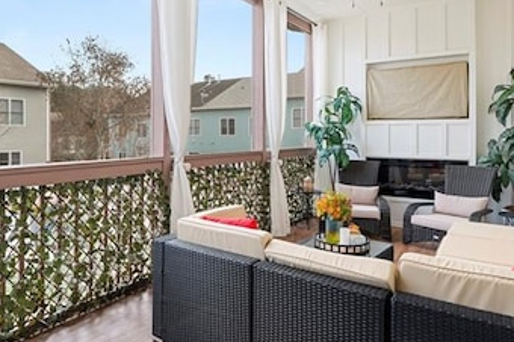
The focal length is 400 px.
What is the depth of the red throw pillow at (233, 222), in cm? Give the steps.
Opposite edges: (203, 216), (258, 224)
Actual span ≈ 37.6 cm
Apparent span = √((258 − 203)² + (224 − 216)²) = 56 px
Distance = focal length × actual span ÷ apparent span = 400 × 37.6 ÷ 56 = 268.6 cm
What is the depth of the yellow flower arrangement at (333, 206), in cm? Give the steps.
Opposite edges: (314, 206), (352, 206)
Actual span ≈ 31.5 cm
Apparent span = 352 − 314 = 38 px
Distance = focal length × actual span ÷ apparent span = 400 × 31.5 ÷ 38 = 331.6 cm
